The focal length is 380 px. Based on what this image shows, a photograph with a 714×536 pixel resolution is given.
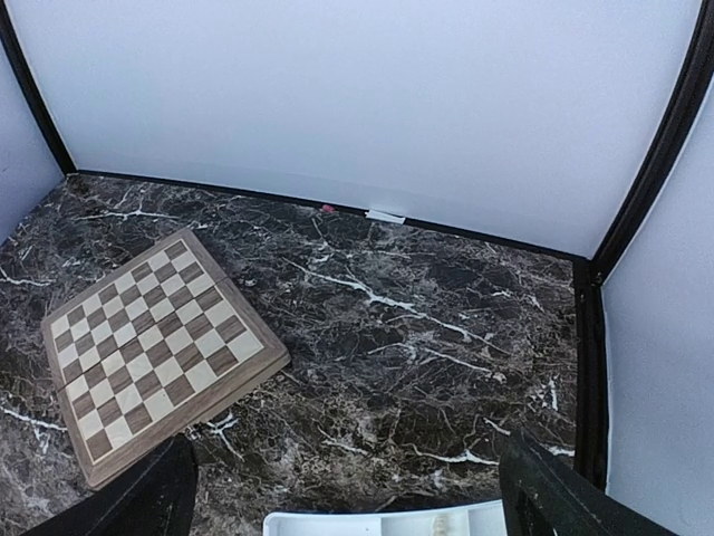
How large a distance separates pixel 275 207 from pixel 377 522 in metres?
0.487

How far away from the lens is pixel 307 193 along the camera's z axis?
25.66 inches

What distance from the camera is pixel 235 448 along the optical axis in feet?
1.218

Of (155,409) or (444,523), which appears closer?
(444,523)

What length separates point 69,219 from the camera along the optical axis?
2.126 feet

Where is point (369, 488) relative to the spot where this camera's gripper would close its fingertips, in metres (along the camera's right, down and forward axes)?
(0.023, 0.168, 0.247)

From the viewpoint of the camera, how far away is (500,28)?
35.5 cm

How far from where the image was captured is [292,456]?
0.366 metres

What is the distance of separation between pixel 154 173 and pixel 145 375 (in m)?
0.500

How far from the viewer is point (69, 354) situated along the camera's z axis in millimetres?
418

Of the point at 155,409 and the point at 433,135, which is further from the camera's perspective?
the point at 433,135

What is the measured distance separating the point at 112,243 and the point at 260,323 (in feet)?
1.179

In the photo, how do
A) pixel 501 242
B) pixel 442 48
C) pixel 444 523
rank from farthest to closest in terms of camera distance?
1. pixel 501 242
2. pixel 442 48
3. pixel 444 523

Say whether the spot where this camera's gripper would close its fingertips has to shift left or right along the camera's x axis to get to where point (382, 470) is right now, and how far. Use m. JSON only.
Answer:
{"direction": "right", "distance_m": 0.036}

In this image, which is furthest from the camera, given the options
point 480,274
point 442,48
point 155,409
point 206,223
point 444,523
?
point 206,223

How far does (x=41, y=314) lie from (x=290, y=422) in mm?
465

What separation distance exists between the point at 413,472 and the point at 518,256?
1.133ft

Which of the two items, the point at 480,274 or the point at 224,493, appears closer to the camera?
the point at 224,493

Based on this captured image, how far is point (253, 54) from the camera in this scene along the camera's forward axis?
18.69 inches

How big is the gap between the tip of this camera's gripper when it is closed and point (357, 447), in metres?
0.307

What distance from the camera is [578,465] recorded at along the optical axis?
1.090 ft

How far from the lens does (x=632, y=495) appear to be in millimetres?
274

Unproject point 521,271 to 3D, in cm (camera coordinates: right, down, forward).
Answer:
(25.0, 0.5, 51.0)

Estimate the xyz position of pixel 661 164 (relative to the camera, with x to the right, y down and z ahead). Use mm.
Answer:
(406, -134, 366)

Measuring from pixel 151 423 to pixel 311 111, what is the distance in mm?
462

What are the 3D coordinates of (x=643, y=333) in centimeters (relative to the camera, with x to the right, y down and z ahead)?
(36.6, 8.0, 37.0)

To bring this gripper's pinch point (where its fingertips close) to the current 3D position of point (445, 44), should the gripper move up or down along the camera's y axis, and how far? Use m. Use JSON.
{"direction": "up", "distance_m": 0.319}
